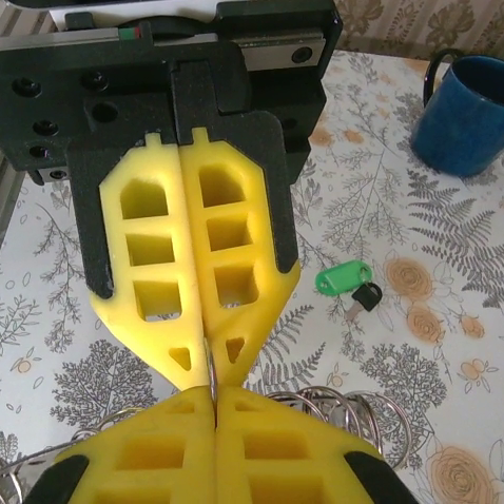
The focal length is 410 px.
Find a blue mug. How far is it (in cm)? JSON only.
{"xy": [481, 104], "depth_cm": 35.0}
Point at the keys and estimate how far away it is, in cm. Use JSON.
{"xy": [341, 279], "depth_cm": 31.9}
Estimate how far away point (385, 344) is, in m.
0.297
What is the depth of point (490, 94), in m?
0.406
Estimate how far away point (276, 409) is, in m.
0.077
